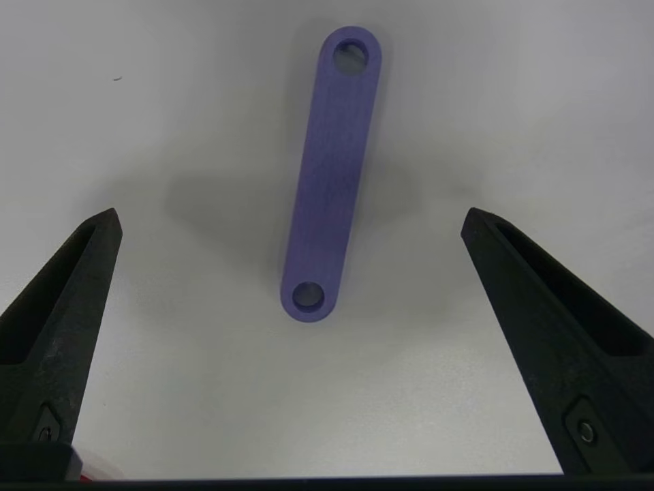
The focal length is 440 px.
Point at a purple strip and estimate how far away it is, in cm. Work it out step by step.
Position in the image: (343, 96)
Opposite edges: (306, 321), (355, 26)
Size in pixels = √((355 - 306)² + (321 - 26)²) = 299 px
Actual size ≈ 8.8 cm
Depth = focal length · actual size / size in pixels = 440 · 8.8 / 299 = 12.9 cm
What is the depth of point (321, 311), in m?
0.139
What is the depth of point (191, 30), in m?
0.134
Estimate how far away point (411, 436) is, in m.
0.151
